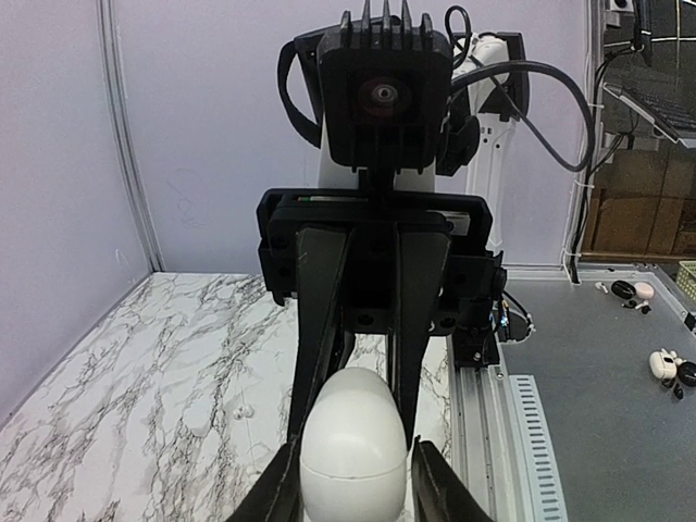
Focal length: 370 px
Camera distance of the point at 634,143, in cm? Roughly 57.5 cm.
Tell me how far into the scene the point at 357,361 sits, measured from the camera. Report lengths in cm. 53.2 cm.
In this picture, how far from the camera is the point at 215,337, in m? Close to 0.604 m.
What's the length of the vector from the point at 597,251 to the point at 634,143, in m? roughly 2.099 m
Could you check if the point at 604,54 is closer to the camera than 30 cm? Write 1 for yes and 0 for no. 0
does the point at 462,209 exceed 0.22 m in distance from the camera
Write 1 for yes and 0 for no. 0
